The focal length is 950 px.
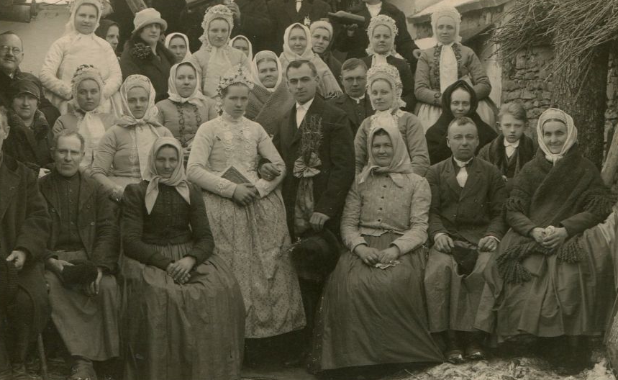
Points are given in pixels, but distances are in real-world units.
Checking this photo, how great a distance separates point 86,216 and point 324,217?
1720mm

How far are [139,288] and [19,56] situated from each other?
3043 millimetres

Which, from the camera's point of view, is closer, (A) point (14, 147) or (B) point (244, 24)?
(A) point (14, 147)

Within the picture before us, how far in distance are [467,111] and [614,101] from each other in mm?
1245

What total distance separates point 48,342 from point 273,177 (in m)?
2.00

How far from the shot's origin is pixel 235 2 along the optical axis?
32.7ft

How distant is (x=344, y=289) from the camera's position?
6839 millimetres

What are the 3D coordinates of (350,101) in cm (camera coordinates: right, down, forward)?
(35, -77, 818)

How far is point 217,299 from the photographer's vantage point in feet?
20.9

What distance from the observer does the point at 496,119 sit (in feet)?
29.1

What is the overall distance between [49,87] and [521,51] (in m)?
4.42

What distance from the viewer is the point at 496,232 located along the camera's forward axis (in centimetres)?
692

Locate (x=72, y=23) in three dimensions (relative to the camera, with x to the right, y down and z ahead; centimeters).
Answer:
(-216, -152, 865)

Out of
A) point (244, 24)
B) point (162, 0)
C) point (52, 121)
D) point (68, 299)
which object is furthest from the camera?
point (162, 0)

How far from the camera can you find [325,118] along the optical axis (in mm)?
7331

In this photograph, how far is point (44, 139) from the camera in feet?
24.9

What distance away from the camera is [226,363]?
6.34 meters

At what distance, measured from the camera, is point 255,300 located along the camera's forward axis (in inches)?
275

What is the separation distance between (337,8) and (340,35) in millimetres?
3233

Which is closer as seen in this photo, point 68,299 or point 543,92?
point 68,299

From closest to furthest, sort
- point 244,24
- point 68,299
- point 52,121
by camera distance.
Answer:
1. point 68,299
2. point 52,121
3. point 244,24

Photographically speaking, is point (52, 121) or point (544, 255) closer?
point (544, 255)

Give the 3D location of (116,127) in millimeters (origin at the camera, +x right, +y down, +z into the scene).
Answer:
(-1481, -484, 7278)
